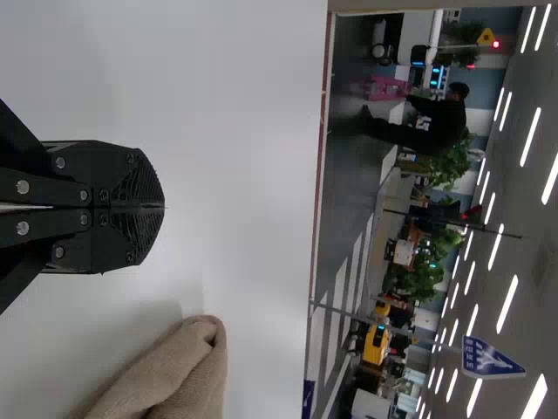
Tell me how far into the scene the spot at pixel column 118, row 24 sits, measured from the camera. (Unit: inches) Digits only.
8.7
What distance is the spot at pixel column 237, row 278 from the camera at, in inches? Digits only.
17.2
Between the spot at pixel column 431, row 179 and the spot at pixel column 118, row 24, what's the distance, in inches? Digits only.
372.0
